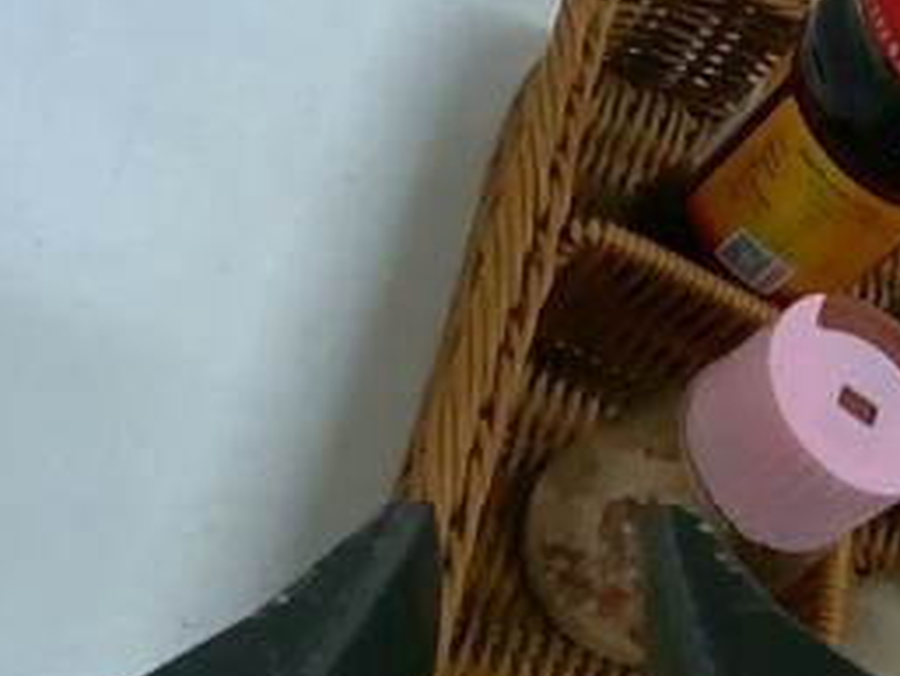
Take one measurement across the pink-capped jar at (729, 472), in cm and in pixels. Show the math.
Real size ≈ 5.0 cm
Opposite edges: (677, 389), (794, 576)
Size in pixels = √((794 − 677)² + (576 − 389)²) = 221 px
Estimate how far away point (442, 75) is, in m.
0.423
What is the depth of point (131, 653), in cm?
30.9
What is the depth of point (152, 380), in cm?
33.8
